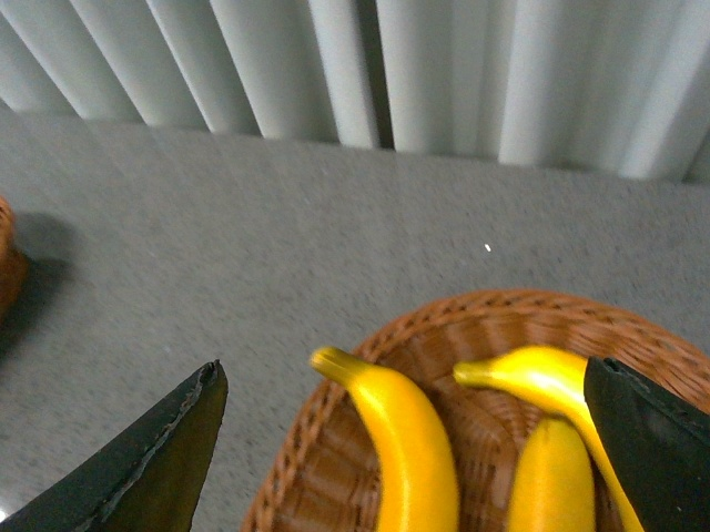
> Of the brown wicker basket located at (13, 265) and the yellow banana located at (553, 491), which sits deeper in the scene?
brown wicker basket
